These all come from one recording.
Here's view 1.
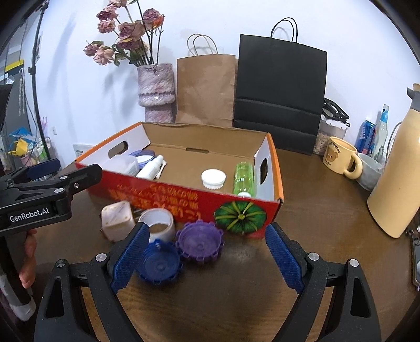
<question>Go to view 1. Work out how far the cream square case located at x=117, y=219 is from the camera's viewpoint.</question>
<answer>Around 0.17 metres</answer>
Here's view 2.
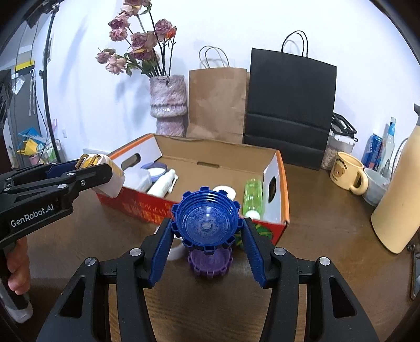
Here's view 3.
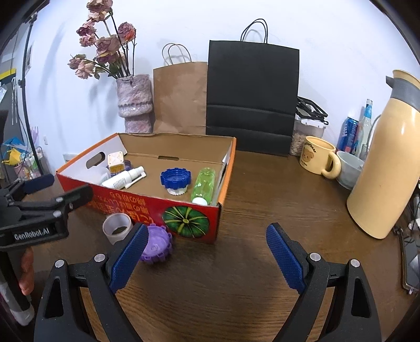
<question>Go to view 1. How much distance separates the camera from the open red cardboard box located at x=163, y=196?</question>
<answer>Around 0.18 metres</answer>
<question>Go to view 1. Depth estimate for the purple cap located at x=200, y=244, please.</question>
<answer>Around 0.17 metres</answer>
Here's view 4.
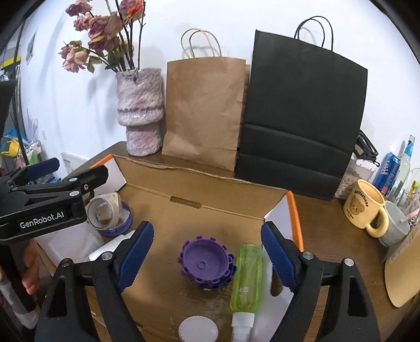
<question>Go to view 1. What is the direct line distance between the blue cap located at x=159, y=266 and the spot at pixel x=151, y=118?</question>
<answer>Around 0.48 metres</answer>
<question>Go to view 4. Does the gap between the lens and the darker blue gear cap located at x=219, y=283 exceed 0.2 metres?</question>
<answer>No</answer>
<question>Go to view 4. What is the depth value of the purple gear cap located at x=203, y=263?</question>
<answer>Around 0.16 metres</answer>
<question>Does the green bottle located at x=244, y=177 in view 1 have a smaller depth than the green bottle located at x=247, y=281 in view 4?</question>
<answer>No</answer>
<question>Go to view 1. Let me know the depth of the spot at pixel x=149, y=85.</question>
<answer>Around 0.43 metres</answer>
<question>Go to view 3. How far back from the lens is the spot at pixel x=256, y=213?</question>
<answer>Around 0.25 metres</answer>
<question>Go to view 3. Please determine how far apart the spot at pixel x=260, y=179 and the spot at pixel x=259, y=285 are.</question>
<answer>Around 0.22 metres</answer>
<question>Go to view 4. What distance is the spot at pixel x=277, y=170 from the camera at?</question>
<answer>Around 0.32 metres</answer>
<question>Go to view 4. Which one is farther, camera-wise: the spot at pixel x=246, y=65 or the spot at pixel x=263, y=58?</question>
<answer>The spot at pixel x=246, y=65</answer>
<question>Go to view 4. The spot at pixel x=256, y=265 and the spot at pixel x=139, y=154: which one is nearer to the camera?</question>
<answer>The spot at pixel x=256, y=265</answer>
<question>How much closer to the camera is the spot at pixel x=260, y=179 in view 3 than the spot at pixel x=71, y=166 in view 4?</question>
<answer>0.46 metres</answer>
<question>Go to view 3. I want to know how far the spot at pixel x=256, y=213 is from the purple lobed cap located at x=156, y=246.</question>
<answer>Around 0.16 metres</answer>
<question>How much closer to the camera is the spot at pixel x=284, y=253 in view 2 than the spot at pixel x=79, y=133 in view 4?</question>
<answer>0.55 metres</answer>
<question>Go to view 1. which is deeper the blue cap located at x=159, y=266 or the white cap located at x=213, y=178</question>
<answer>The white cap</answer>
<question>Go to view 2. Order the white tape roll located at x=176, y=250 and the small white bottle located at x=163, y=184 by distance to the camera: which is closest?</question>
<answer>The white tape roll</answer>
